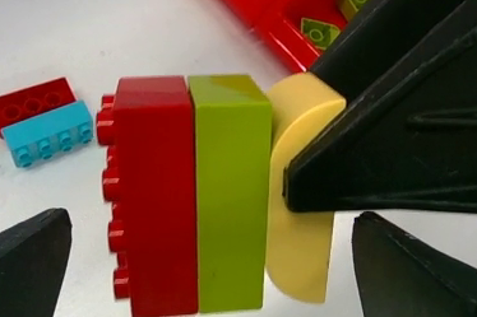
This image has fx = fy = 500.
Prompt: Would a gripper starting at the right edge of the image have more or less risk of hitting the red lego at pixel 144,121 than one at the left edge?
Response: less

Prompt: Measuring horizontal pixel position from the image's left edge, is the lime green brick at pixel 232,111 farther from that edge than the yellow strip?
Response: no

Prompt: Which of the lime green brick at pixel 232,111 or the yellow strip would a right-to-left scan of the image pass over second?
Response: the lime green brick

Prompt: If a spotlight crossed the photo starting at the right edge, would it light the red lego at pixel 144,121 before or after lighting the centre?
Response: after

